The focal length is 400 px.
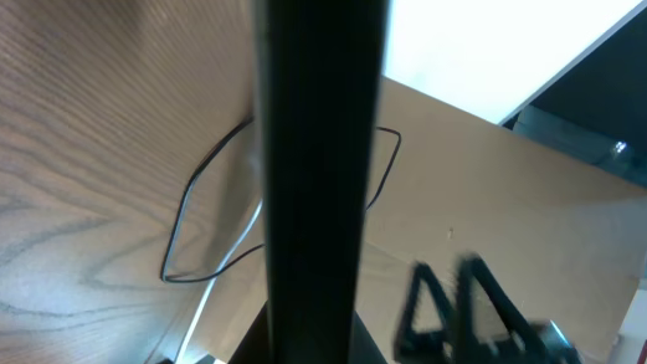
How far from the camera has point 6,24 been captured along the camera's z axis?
149 millimetres

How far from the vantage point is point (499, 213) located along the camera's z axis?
0.960 meters

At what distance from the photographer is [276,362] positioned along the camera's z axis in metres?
0.063

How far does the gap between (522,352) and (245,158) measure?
34.7 cm

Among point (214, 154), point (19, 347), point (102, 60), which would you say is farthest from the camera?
point (214, 154)

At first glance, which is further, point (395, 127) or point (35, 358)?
point (395, 127)

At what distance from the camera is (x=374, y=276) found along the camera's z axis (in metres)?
0.956

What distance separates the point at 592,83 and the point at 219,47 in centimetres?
80.6

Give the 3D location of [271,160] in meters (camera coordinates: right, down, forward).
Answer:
(-0.006, -0.002, 0.047)

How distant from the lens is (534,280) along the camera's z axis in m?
0.929

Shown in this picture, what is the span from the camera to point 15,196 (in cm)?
19.2

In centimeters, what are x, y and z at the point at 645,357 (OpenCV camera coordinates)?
(204.0, 111.2, 262.3)

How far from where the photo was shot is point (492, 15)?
27.27 inches

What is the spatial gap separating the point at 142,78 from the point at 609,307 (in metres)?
1.054

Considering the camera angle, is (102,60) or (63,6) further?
(102,60)

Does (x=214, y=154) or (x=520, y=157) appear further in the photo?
(x=520, y=157)

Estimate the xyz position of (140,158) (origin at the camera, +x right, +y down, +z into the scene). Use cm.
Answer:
(-12.9, -1.7, 28.0)

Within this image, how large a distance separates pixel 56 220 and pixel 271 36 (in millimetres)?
244

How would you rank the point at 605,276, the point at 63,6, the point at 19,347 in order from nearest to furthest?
the point at 63,6 → the point at 19,347 → the point at 605,276

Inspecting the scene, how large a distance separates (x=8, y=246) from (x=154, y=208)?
13.3 cm

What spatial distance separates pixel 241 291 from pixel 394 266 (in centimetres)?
35.6

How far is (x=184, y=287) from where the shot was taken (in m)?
0.517

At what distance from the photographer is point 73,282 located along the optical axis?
0.901 ft
